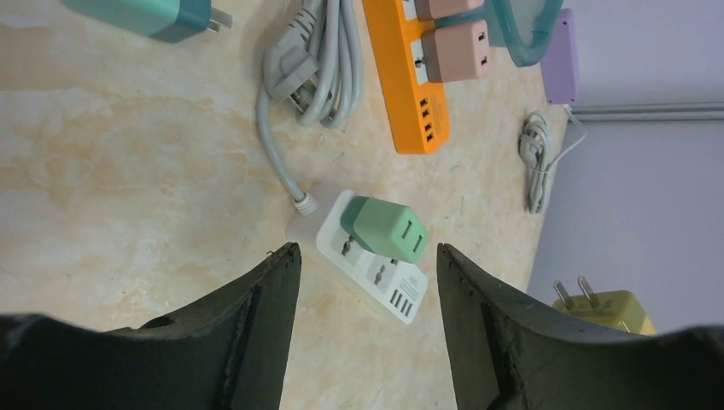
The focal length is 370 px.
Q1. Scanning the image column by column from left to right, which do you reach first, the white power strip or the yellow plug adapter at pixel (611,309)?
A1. The white power strip

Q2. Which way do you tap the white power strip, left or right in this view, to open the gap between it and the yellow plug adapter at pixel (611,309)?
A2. Left

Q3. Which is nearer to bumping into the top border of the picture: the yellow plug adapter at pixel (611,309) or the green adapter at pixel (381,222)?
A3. The green adapter

